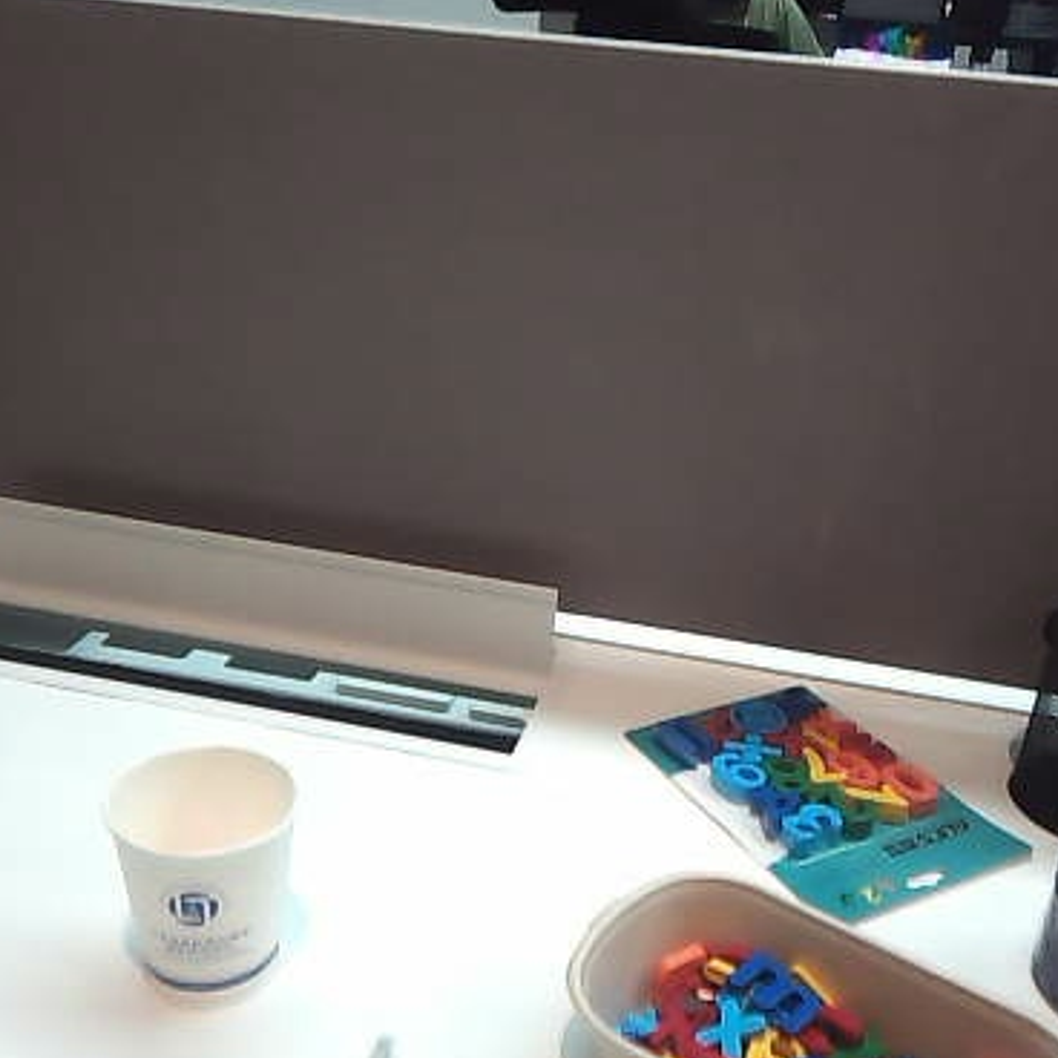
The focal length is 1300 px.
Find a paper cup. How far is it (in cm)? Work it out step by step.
Pixel: (199, 817)
Edge pixels: (199, 748), (199, 990)
Span in the image = 990 - 748 = 242 px
Real span ≈ 9.5 cm
Depth = focal length · real span / span in the image = 1300 · 9.5 / 242 = 51.0 cm
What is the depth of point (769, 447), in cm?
71.4
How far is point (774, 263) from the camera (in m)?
0.67
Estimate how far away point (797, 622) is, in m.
0.77
